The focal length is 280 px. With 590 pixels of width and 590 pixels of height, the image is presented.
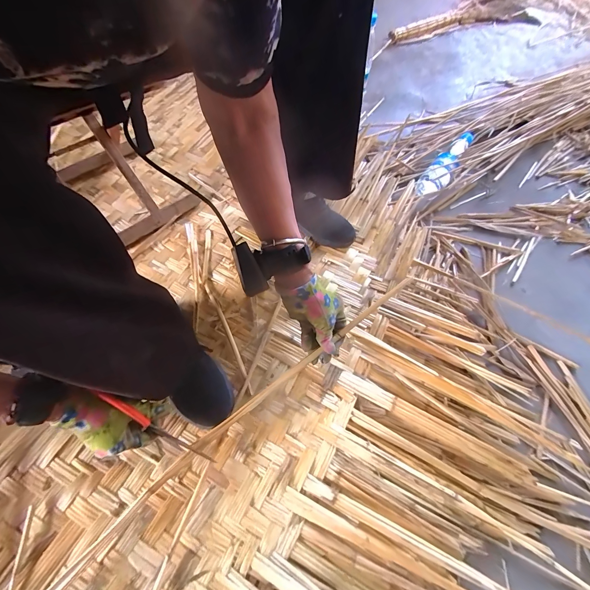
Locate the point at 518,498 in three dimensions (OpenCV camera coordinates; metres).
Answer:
(0.356, 0.323, 0.443)

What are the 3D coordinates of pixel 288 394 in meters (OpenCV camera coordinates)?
(-0.011, 0.167, 0.469)

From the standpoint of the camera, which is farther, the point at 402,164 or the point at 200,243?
the point at 402,164

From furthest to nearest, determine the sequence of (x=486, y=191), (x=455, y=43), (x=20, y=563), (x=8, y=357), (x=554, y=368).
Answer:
(x=455, y=43) → (x=486, y=191) → (x=554, y=368) → (x=20, y=563) → (x=8, y=357)

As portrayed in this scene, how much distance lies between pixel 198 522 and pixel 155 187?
0.66m

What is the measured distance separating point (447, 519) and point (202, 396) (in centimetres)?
40.7

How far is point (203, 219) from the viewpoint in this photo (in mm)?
631

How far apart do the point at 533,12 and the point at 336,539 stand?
229.5 centimetres

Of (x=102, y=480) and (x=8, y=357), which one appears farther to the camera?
(x=102, y=480)

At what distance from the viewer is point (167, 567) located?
1.162 feet

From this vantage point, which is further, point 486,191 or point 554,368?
point 486,191

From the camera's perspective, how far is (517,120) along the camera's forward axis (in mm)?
837

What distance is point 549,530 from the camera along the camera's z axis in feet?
1.41

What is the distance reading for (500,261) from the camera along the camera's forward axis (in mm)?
640

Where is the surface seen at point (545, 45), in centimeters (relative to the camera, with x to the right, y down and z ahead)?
(111.4, -110.8, 123.7)

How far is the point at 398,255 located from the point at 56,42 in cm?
56.0

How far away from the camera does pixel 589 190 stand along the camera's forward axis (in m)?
0.79

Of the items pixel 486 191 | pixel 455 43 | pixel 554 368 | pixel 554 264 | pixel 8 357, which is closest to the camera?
pixel 8 357

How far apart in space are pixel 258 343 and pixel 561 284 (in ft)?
2.55

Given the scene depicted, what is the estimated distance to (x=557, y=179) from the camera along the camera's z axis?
79.9 cm

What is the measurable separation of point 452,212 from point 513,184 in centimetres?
27.0

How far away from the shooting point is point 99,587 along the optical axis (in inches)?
13.61

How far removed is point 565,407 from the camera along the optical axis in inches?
19.94
